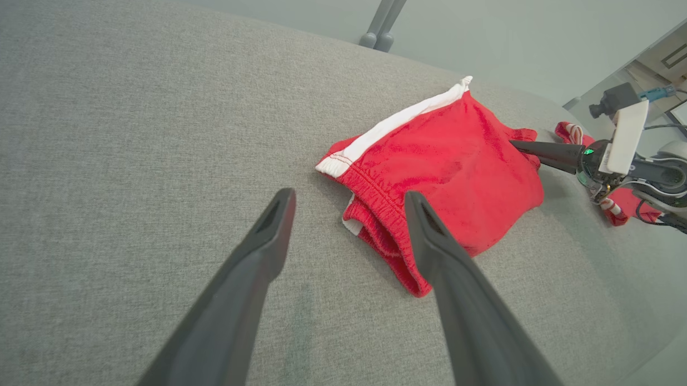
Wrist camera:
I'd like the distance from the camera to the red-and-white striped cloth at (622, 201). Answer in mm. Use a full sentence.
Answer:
Relative to the camera, the red-and-white striped cloth at (622, 201) sits at a depth of 381 mm.
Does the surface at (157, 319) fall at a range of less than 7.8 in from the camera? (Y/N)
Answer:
Y
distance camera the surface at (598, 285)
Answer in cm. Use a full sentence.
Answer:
From the viewpoint of this photo, the surface at (598, 285) is 31.2 cm away.
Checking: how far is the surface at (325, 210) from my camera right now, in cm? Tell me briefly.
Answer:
The surface at (325, 210) is at a depth of 21.3 cm.
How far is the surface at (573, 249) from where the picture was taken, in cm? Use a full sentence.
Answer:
The surface at (573, 249) appears at a camera distance of 31.6 cm.
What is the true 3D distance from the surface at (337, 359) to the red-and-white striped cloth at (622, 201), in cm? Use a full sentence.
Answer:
From the surface at (337, 359) to the red-and-white striped cloth at (622, 201) it is 46.7 cm.
